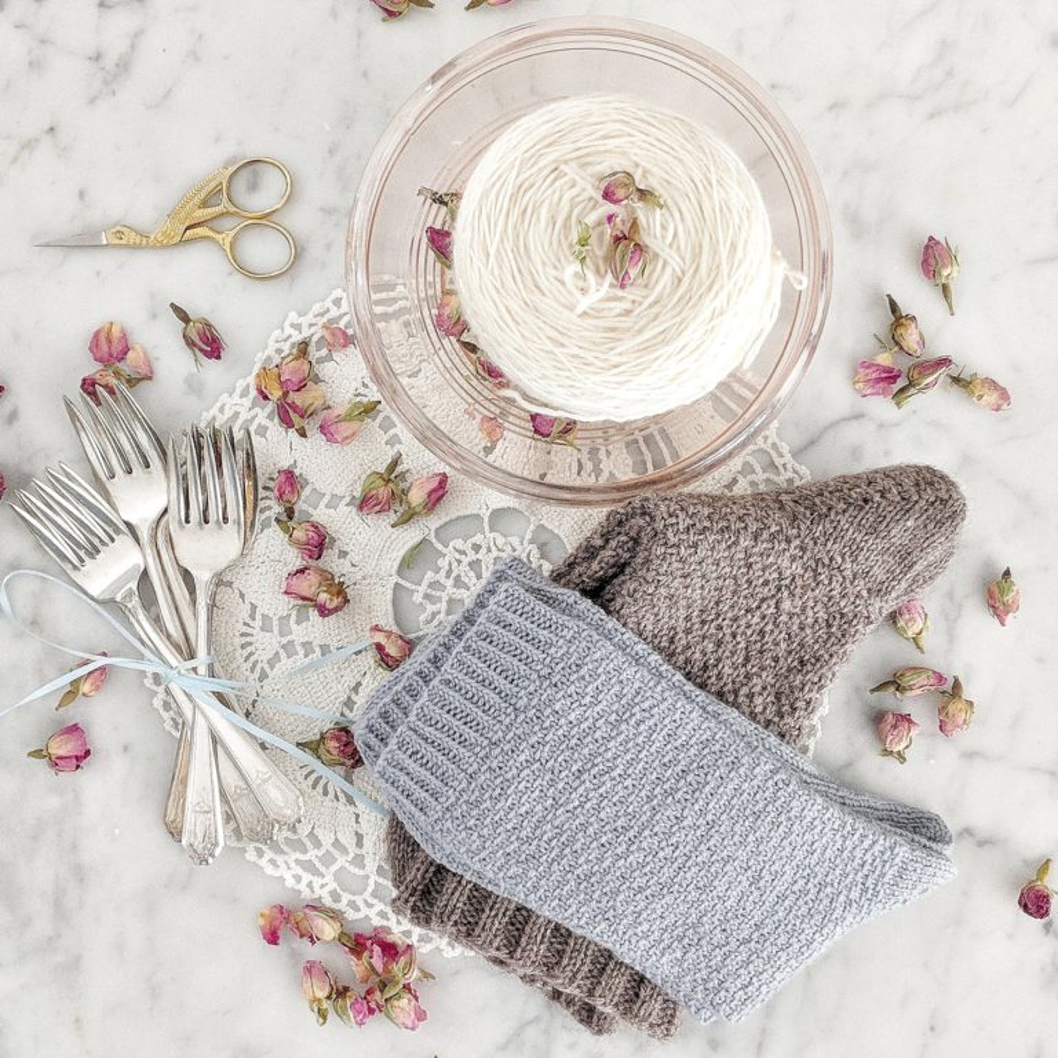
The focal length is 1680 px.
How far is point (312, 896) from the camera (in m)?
0.66
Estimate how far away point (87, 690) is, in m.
0.66
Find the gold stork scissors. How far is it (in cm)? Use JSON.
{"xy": [200, 219], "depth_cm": 65.4}
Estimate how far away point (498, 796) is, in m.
0.61
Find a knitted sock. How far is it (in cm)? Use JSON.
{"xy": [631, 802], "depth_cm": 60.8}
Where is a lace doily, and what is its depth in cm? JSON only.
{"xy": [379, 593], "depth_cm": 65.4}
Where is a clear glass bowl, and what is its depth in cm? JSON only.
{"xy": [416, 274], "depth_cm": 62.1}
